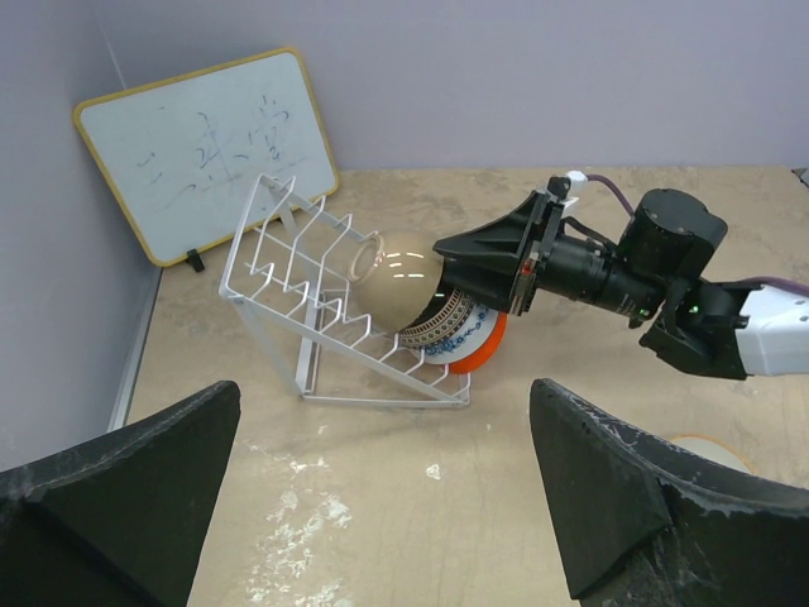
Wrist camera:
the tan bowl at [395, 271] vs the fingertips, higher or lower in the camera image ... higher
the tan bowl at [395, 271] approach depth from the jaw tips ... 0.267 metres
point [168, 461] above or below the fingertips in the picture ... below
